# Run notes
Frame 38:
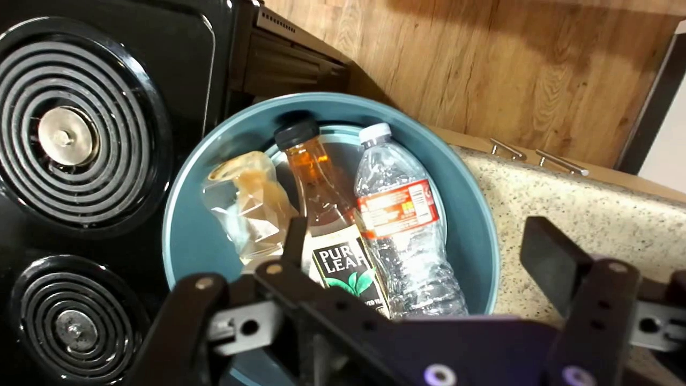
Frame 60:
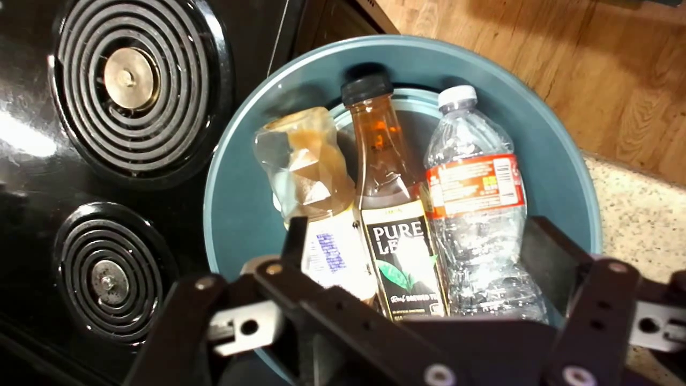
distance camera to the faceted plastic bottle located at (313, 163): 313 mm
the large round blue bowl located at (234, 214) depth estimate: 343 mm
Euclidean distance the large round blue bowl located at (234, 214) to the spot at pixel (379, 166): 134 mm
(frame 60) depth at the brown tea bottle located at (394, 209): 305 mm
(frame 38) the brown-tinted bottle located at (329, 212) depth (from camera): 353 mm
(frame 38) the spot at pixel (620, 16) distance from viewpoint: 1091 mm
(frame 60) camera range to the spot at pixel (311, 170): 313 mm
